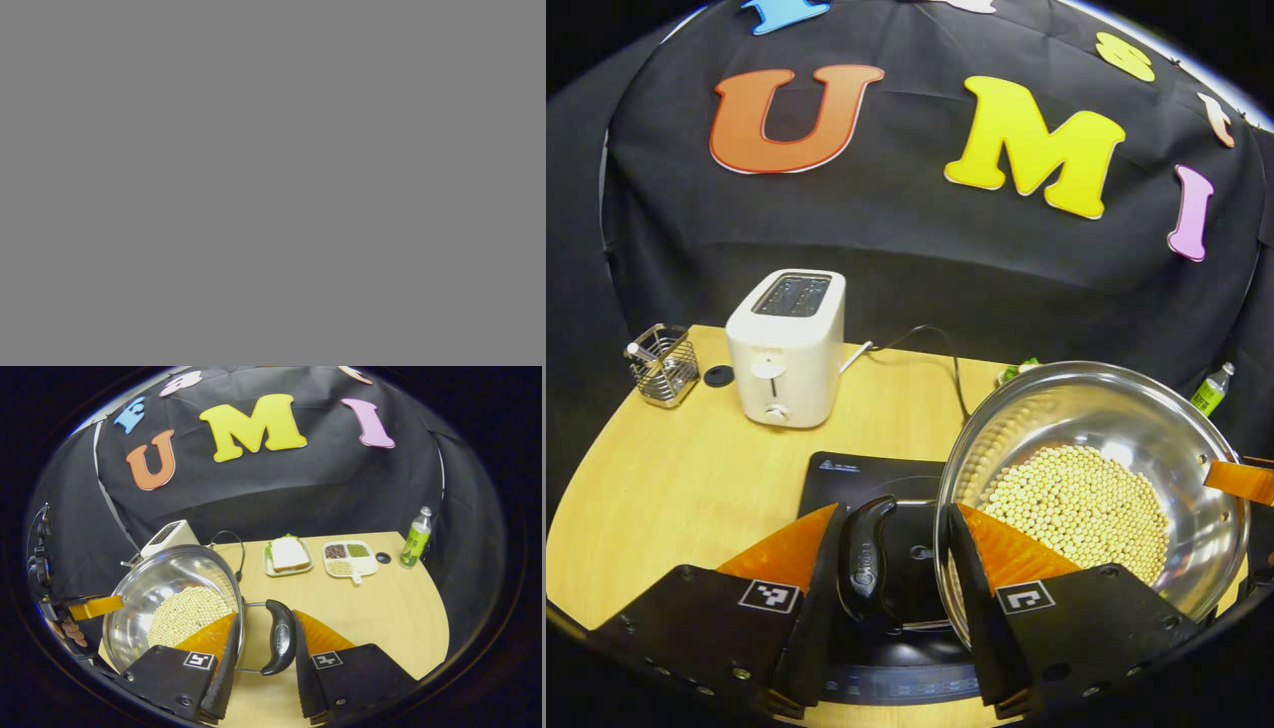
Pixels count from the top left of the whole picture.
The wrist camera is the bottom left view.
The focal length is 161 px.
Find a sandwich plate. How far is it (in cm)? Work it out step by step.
Location: (288, 556)
Edges: (264, 558), (309, 551)
Apparent span = sqrt((309 - 264)^2 + (558 - 551)^2) = 46 px
True span ≈ 14.9 cm
Depth = focal length * true span / apparent span = 161 * 14.9 / 46 = 52.1 cm
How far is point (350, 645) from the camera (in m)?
0.074
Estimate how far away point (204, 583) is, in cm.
24.1
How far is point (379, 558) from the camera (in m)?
0.419
